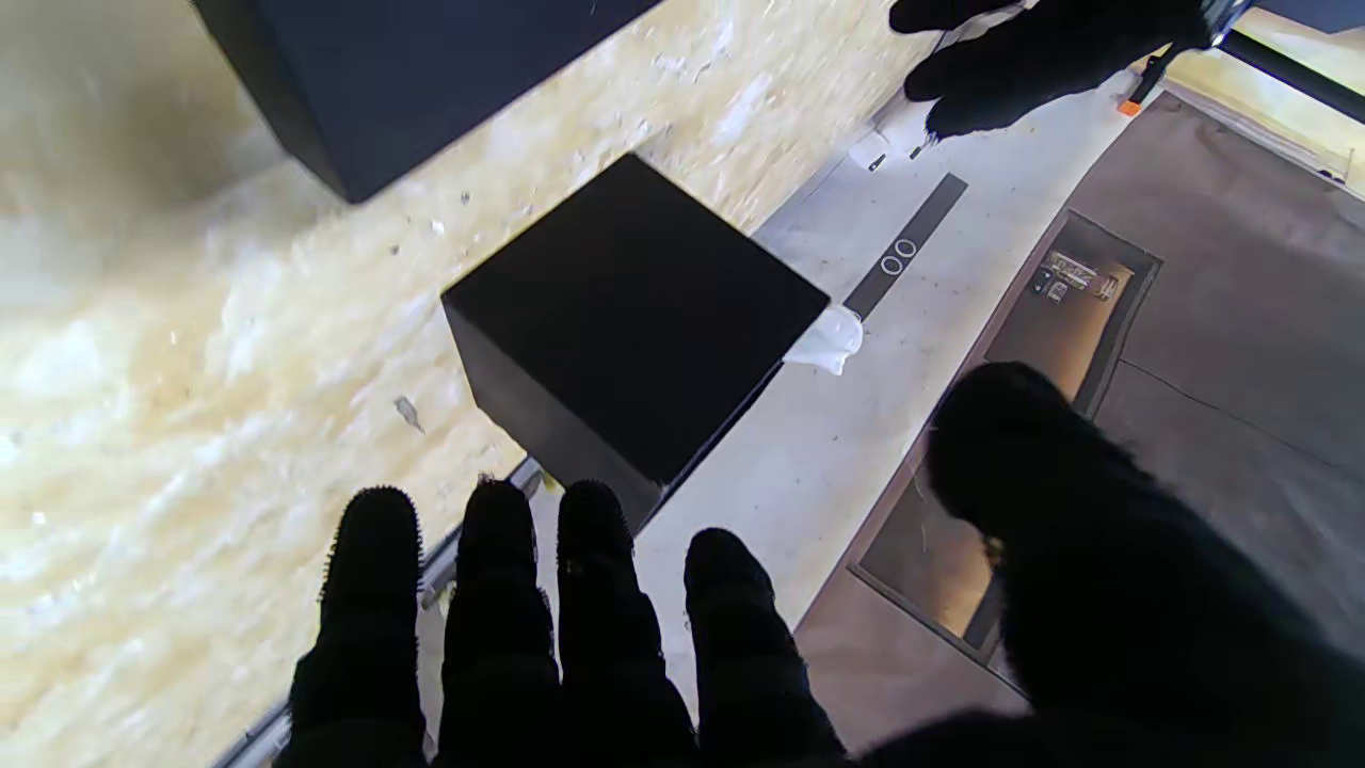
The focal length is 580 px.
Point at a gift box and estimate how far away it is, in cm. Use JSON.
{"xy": [629, 319], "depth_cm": 29.0}
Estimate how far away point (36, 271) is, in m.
0.141
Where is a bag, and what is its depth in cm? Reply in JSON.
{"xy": [830, 338], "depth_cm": 31.5}
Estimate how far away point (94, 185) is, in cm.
13.9
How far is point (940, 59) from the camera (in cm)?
25.3
